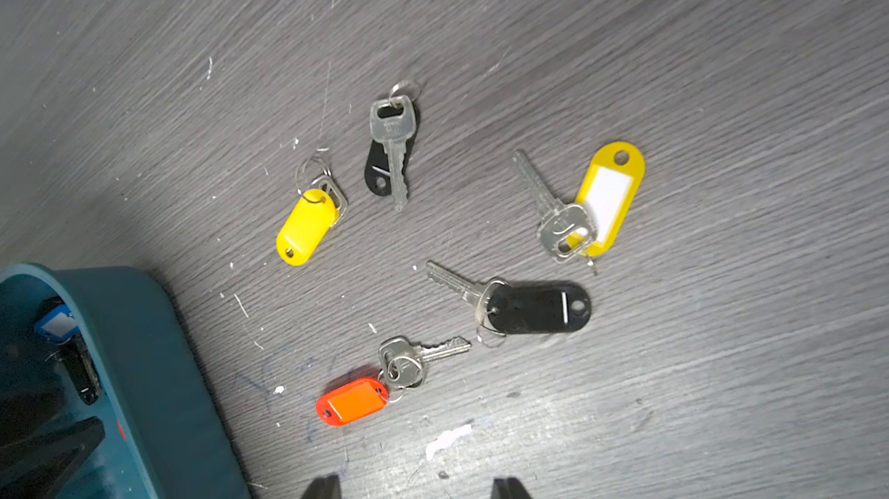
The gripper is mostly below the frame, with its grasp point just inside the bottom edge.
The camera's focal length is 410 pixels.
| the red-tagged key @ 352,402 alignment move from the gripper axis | Left: 0.046 m, down: 0.091 m. |
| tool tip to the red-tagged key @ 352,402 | 0.158 m. |
